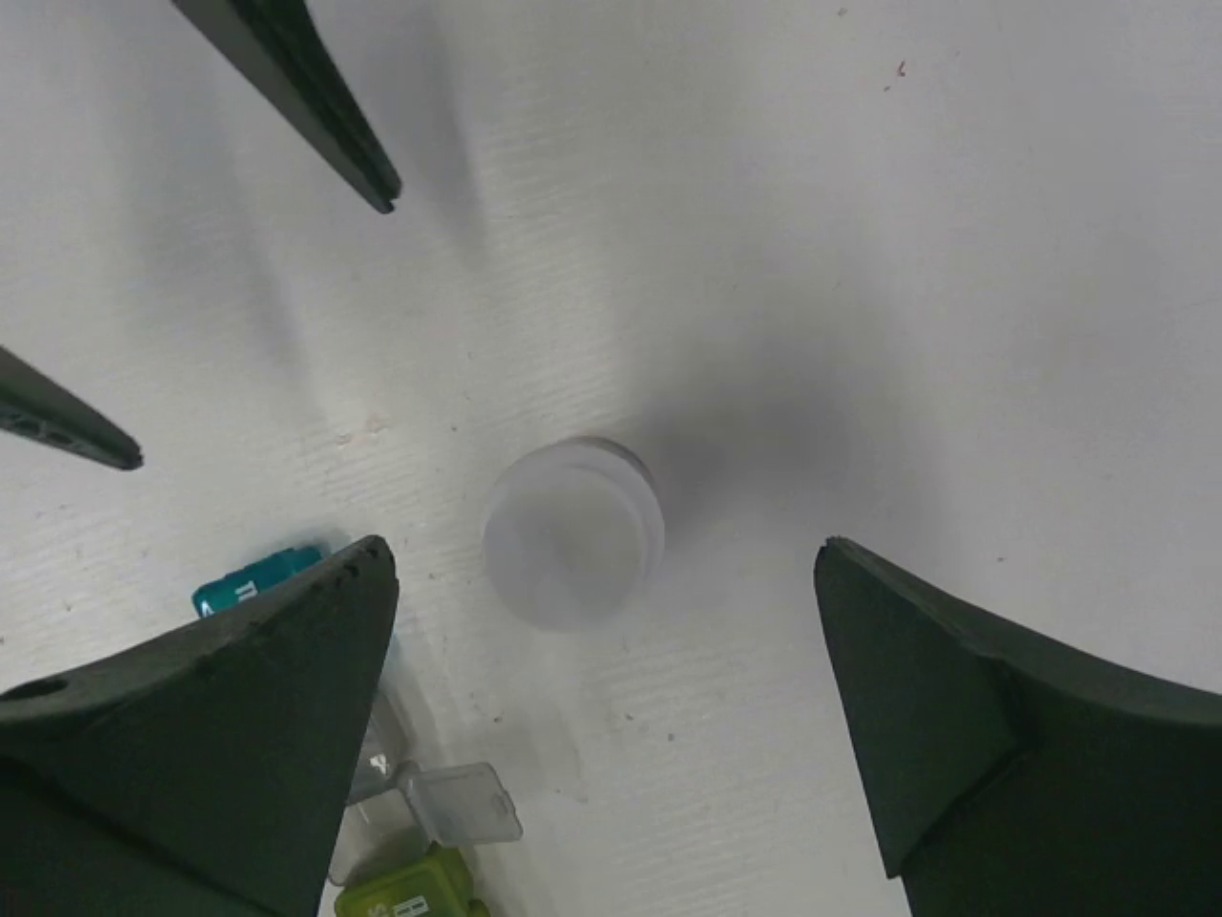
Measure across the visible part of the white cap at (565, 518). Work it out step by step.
Physical size ≈ 4.4 cm
Edge pixels: (543, 450), (599, 619)
Size in the image = sqrt((599 - 543)^2 + (619 - 450)^2) = 178 px
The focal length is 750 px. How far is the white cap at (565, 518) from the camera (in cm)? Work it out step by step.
Distance from the camera = focal length * physical size / size in the image = 750 * 4.4 / 178 = 18.5 cm
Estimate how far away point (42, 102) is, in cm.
26.2
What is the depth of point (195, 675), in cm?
7.9
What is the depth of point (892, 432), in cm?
25.7
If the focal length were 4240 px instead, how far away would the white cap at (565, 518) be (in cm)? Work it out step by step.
Distance from the camera = focal length * physical size / size in the image = 4240 * 4.4 / 178 = 104.8 cm
